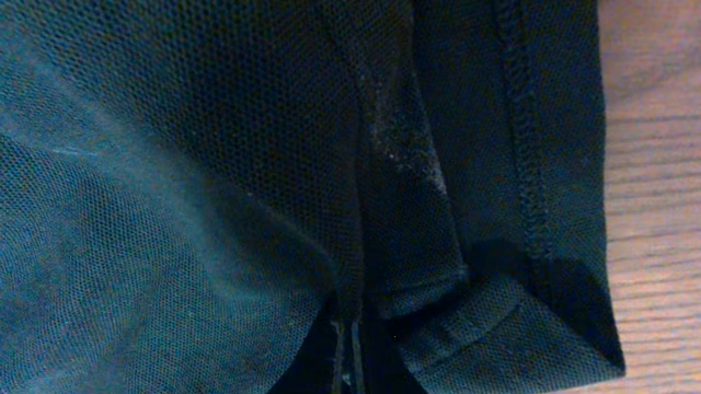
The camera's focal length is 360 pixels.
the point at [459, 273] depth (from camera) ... 9.0 centimetres
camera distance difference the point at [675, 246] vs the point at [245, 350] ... 2.7 centimetres
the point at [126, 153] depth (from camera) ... 8.0 centimetres
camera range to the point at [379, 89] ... 7.4 centimetres
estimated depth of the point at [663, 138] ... 8.2 centimetres
